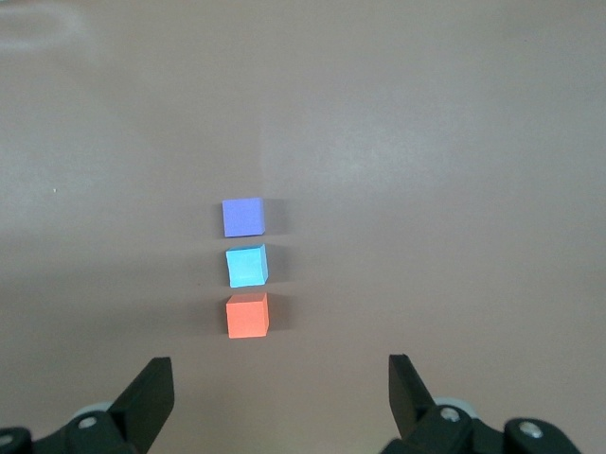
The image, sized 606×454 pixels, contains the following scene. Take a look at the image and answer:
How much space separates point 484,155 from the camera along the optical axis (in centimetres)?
64.9

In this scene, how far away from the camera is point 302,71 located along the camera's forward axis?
63.7 centimetres

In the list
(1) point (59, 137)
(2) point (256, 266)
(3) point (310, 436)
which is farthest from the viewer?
(3) point (310, 436)

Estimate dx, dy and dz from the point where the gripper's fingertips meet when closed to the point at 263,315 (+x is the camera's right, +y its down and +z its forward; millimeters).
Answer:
(-59, 86, 451)

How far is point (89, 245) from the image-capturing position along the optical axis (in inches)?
26.28

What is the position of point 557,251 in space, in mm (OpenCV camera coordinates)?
(461, 41, 664)

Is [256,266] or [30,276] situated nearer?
[256,266]

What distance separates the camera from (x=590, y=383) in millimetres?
687

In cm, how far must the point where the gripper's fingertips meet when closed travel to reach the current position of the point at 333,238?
50.6

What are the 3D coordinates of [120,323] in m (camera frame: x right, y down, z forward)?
(-0.345, 0.177, 0.681)

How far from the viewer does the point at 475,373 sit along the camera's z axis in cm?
68.6

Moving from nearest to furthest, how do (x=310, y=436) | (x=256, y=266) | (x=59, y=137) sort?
(x=256, y=266)
(x=59, y=137)
(x=310, y=436)

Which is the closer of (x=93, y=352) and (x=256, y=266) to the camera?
(x=256, y=266)

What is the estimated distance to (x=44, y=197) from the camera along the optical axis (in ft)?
2.16

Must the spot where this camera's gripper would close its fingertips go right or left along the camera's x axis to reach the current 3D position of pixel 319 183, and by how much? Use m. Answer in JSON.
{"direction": "right", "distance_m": 0.036}

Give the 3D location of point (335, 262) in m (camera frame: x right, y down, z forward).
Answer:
(0.055, 0.062, 0.668)

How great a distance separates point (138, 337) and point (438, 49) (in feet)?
2.47

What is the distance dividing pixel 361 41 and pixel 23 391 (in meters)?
0.90

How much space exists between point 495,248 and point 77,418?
69.6 cm

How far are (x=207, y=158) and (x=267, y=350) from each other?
1.213ft

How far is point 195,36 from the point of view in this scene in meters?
0.63

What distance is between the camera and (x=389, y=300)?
0.67 meters

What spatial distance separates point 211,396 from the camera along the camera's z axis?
2.275 ft

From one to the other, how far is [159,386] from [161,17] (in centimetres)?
68.0

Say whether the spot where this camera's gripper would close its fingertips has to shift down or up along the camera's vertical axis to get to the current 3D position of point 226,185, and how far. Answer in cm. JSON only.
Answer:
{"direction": "up", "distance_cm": 13.6}

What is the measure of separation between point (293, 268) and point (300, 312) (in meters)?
0.09

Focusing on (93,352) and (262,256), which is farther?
(93,352)
